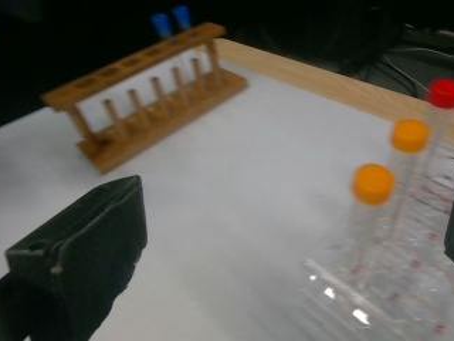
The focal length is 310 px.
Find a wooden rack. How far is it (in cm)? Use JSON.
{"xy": [112, 145], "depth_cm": 37.3}
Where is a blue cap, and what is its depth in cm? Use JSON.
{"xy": [161, 20], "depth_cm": 37.1}
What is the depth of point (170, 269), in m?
0.269
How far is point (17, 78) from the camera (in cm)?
49.5
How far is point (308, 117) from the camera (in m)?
0.401
